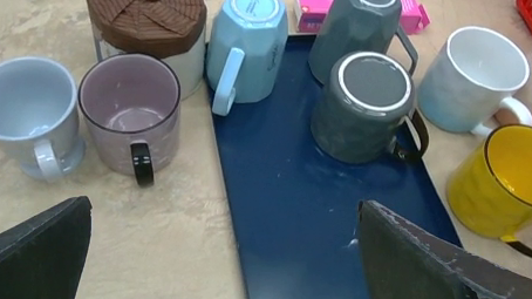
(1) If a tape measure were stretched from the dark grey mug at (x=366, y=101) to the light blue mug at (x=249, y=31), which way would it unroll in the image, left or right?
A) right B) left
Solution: B
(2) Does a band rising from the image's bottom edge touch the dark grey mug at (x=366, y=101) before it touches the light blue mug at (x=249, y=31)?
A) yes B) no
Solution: A
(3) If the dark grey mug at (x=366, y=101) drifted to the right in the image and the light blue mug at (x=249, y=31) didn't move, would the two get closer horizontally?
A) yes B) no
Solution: B
